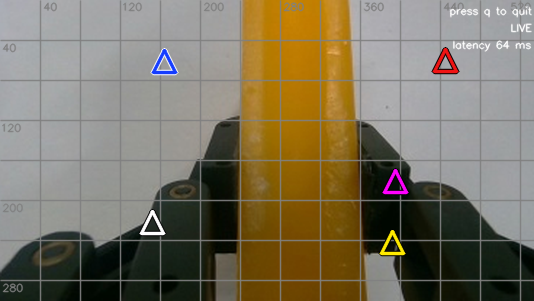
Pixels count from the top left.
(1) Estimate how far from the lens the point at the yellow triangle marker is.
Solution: 3 inches.
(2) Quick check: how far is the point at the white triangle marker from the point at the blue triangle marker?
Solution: 4 inches.
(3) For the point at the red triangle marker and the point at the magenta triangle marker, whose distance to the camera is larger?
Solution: The point at the red triangle marker.
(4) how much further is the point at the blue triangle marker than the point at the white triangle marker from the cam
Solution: 4 inches.
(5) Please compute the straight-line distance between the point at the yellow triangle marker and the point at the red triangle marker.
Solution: 5 inches.
